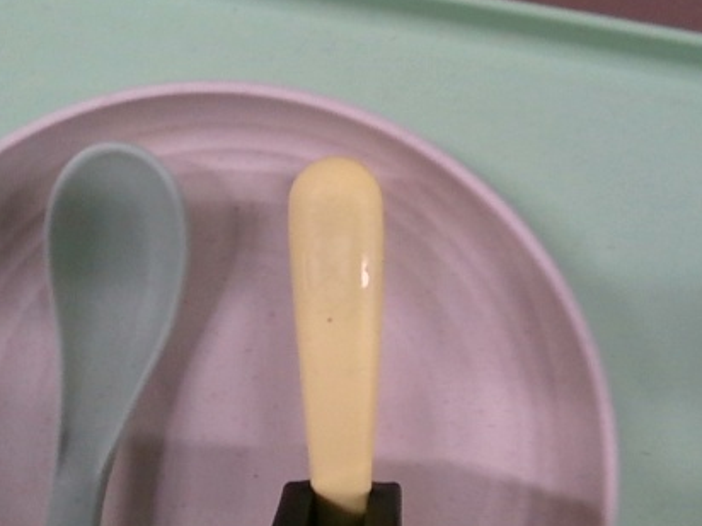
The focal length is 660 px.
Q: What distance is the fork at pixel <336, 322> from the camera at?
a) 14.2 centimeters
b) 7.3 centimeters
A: a
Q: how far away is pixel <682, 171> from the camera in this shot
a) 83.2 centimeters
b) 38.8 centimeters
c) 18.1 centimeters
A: c
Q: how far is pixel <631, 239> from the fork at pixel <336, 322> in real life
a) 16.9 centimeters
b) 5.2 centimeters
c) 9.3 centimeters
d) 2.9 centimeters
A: c
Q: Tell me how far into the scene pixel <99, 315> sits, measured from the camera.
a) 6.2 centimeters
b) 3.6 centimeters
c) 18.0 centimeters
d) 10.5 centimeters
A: c
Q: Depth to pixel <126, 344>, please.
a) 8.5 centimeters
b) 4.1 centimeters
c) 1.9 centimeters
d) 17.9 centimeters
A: d
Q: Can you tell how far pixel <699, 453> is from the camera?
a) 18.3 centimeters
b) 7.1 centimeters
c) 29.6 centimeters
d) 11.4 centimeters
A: a
